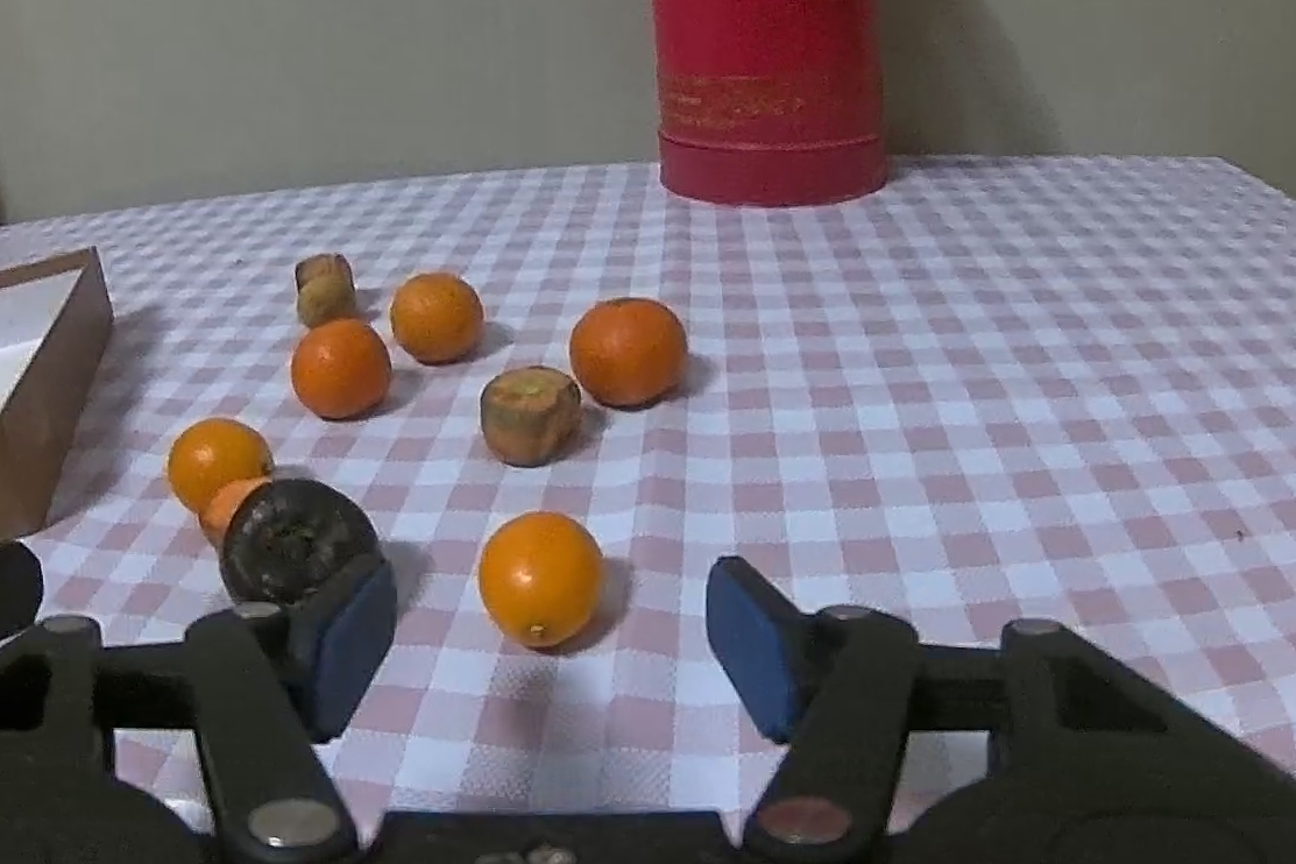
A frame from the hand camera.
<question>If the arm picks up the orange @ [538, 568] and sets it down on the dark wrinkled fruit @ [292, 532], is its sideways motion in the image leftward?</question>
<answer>yes</answer>
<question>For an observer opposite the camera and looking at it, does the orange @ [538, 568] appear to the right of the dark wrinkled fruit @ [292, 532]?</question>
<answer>no</answer>
